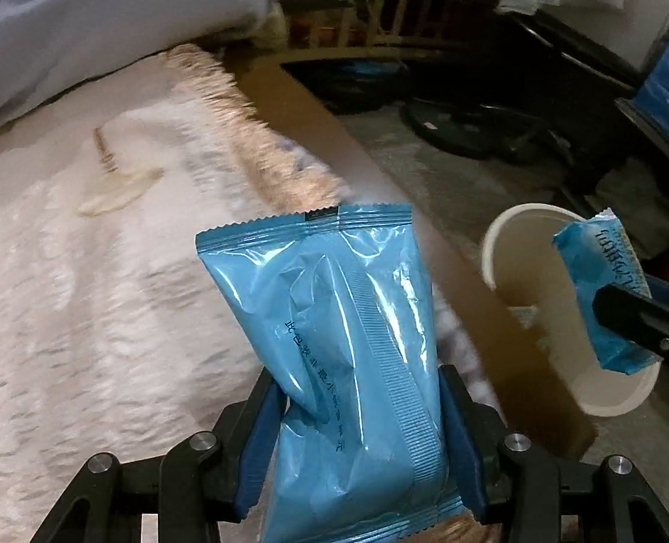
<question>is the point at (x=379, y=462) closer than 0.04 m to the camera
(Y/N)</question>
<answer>N</answer>
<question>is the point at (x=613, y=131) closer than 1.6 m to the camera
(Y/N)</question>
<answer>Y</answer>
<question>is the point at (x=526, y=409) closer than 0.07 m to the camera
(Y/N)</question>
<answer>N</answer>
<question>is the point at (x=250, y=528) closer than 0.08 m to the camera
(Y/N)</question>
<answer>N</answer>
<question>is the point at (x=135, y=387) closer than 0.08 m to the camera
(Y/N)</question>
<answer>N</answer>
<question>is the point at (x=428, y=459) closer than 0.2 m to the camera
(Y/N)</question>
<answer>Y</answer>
